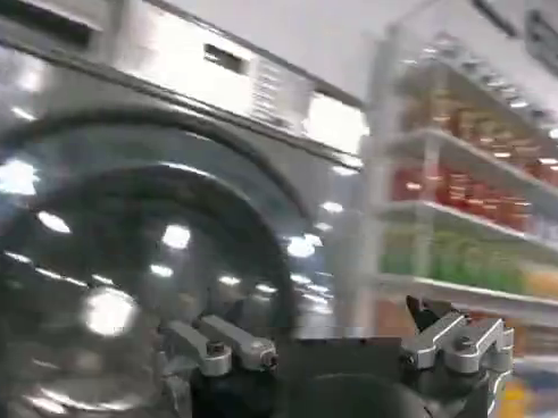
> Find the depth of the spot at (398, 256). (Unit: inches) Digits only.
66.5
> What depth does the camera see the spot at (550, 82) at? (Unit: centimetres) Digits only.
271.2
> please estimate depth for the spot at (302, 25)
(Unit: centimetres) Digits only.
173.0
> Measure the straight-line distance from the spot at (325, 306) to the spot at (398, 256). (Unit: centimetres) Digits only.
115.1
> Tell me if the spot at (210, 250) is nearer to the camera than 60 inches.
yep
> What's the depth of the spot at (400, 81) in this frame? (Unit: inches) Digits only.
69.5
